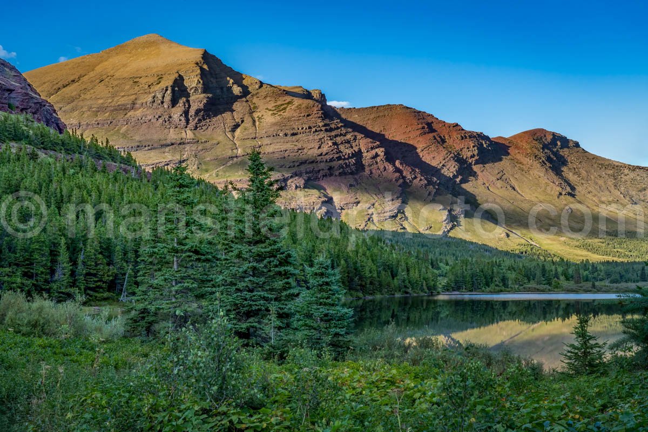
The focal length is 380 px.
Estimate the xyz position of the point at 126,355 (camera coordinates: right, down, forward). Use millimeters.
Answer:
(-8092, 5723, 15625)

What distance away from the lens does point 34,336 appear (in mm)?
16562

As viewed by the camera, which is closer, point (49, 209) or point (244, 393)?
point (244, 393)

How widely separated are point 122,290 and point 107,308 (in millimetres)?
30617

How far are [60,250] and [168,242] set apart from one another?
1667 inches

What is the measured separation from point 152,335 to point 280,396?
19.1 meters

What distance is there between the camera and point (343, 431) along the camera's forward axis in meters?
5.85

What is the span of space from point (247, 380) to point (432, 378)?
7.25 m

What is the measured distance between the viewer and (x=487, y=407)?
5.87 m

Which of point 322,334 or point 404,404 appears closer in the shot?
point 404,404

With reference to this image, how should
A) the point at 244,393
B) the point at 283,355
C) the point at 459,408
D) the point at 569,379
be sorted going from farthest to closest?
the point at 283,355 → the point at 569,379 → the point at 244,393 → the point at 459,408

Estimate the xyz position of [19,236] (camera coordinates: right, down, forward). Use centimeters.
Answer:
(-4252, 290, 5325)

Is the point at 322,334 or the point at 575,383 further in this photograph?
the point at 322,334

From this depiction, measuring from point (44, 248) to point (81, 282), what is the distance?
22.5 ft

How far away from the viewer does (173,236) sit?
948 inches

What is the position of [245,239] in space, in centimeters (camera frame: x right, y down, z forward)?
(-471, 142, 2302)

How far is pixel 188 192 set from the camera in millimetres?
25562

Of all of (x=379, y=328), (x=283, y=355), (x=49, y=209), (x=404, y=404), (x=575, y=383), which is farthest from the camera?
(x=49, y=209)

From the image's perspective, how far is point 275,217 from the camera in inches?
963

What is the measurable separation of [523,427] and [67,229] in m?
71.5

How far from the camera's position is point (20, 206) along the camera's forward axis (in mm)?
65938

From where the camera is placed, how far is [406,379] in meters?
12.2

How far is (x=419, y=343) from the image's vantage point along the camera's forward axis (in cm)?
2711
